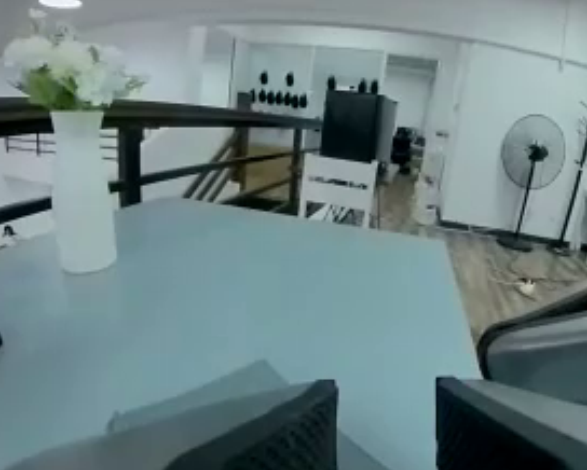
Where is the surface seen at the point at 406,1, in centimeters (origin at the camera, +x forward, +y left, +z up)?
(286.4, -108.5, 254.2)

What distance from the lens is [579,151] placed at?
2.537 meters

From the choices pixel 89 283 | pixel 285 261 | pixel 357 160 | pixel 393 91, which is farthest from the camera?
pixel 393 91

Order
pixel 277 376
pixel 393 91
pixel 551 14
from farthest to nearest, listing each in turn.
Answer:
pixel 393 91, pixel 551 14, pixel 277 376

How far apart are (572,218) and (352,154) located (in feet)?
9.118

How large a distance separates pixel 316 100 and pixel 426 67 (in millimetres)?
1911

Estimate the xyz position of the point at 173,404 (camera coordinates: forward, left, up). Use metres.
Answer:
(0.266, 0.106, -0.141)

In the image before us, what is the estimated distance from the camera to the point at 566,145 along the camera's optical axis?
2591 mm

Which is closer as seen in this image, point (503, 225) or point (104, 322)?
point (104, 322)

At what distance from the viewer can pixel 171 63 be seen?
14.079 feet

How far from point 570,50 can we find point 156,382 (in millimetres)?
4163

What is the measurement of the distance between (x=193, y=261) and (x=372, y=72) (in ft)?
17.098

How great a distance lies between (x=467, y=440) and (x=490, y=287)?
2.464 metres

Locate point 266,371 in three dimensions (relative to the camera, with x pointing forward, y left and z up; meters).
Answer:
(0.310, 0.029, -0.131)

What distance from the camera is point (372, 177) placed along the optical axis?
1.487 metres

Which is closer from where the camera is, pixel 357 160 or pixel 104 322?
pixel 104 322

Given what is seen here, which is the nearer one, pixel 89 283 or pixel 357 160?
pixel 89 283

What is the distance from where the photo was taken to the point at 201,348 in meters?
0.358

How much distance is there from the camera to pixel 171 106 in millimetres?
1024

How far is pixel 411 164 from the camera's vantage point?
521.9 cm

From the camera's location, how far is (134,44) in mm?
4392

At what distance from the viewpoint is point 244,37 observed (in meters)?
5.117

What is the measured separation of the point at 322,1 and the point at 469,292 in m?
3.423
